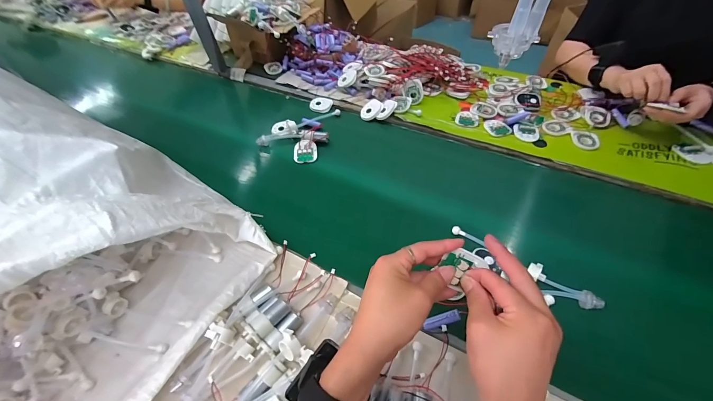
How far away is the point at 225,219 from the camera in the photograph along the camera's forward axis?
1.544ft

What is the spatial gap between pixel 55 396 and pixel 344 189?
0.54 meters

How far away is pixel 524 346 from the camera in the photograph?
0.25 metres

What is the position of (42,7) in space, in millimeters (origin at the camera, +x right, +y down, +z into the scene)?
(-1495, -918, 1458)

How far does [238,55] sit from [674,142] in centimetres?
115.9

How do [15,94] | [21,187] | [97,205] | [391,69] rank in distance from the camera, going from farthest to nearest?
1. [391,69]
2. [15,94]
3. [21,187]
4. [97,205]

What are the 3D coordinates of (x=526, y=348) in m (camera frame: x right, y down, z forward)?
(0.140, 0.121, 0.252)

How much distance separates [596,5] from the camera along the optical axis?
0.82 metres

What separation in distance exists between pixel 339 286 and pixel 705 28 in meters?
1.03

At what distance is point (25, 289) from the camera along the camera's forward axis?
41.6 cm

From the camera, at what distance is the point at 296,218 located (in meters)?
0.63

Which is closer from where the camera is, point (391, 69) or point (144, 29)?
point (391, 69)

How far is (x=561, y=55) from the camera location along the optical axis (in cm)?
85.8

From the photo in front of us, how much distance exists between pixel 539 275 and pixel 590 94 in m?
0.56

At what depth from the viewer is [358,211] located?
2.198ft

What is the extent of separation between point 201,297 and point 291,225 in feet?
0.67

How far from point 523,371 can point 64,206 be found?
0.47 metres

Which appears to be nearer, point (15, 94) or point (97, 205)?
point (97, 205)

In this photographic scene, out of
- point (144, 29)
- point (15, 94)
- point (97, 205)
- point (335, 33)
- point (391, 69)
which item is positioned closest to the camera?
point (97, 205)

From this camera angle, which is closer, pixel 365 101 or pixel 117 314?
pixel 117 314

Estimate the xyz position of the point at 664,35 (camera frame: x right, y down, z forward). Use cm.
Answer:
(76.6, -41.1, 76.1)

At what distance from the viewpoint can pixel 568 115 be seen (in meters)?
0.70

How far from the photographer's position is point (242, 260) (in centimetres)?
49.9
